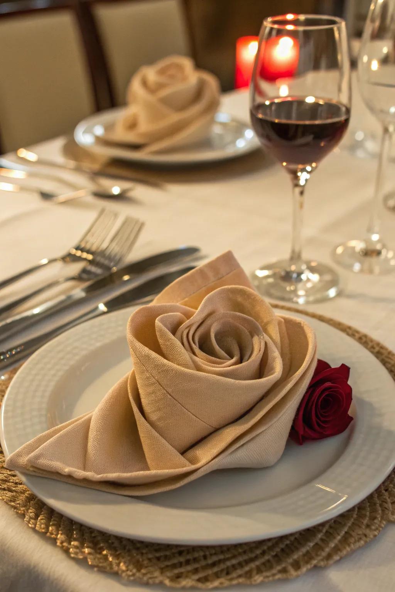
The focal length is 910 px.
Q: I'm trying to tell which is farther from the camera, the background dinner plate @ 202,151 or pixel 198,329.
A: background dinner plate @ 202,151
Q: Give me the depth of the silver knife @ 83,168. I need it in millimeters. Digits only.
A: 1077
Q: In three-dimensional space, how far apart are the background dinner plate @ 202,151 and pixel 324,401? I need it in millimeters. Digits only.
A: 505
